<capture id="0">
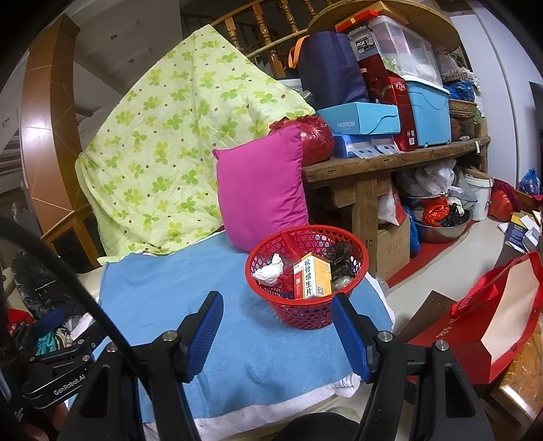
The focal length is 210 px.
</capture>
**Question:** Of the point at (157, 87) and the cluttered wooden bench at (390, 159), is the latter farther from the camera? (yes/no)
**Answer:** no

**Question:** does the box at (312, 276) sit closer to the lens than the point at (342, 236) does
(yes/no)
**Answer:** yes

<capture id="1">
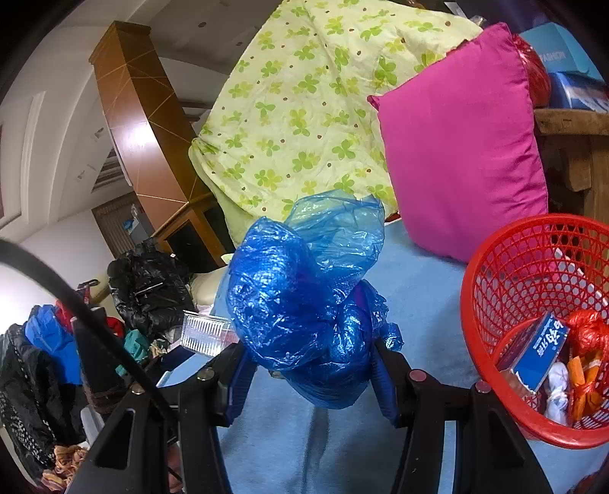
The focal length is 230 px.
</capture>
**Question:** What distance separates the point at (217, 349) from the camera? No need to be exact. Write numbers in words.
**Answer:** twenty centimetres

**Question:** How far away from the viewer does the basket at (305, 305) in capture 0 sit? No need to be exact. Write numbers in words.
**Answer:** thirty centimetres

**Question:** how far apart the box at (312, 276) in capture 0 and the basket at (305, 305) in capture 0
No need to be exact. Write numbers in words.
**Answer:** five centimetres

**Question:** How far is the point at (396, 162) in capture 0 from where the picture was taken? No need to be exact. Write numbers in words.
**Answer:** sixty-one centimetres

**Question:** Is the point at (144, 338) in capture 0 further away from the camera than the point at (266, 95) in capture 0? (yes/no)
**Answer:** no

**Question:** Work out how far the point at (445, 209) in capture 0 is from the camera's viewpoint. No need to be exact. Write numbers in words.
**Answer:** ninety-one centimetres

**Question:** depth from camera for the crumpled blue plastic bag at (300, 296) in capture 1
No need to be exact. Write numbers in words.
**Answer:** eight centimetres

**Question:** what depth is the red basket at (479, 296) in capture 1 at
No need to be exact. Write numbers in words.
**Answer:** seventeen centimetres

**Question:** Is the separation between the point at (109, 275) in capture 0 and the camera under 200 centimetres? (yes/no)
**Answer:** yes

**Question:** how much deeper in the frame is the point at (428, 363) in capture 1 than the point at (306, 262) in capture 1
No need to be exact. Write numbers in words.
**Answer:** seventeen centimetres

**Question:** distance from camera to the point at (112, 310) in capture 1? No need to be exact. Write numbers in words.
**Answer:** seventy-six centimetres

